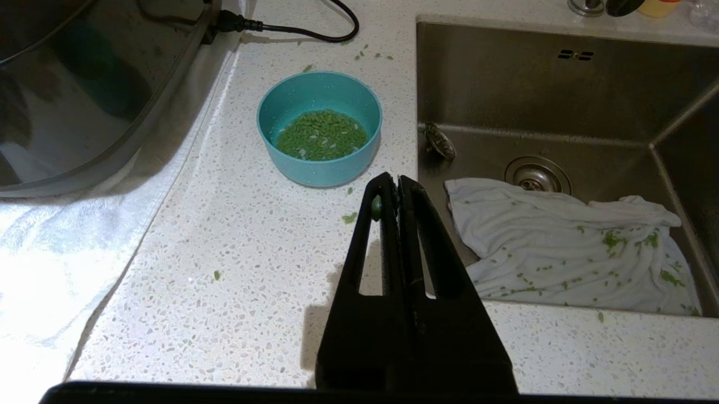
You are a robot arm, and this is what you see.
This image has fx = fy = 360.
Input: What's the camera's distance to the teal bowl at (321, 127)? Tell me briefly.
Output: It's roughly 34.5cm from the lens.
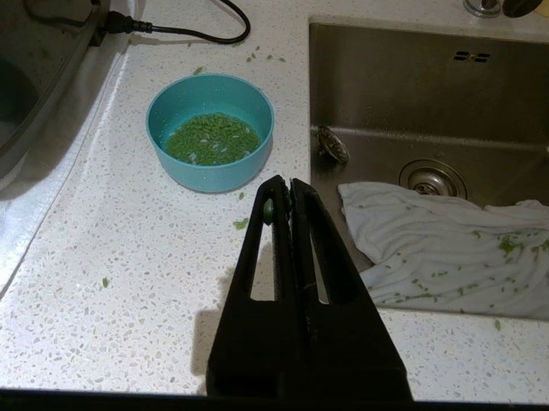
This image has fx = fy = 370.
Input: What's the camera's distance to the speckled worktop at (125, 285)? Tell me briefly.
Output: It's roughly 27.1cm from the lens.
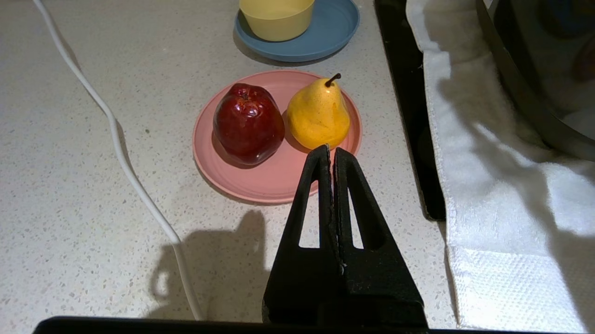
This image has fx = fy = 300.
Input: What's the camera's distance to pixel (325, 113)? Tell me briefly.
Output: It's roughly 29.6cm from the lens.
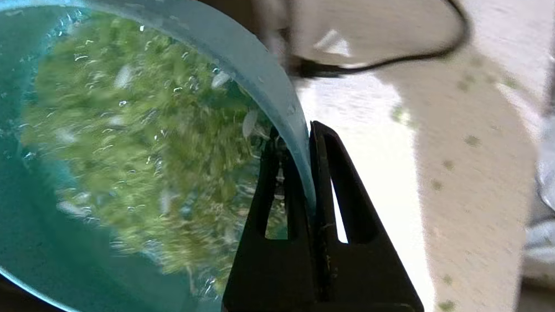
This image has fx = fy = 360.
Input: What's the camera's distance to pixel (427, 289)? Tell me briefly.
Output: It's roughly 35.2cm from the lens.
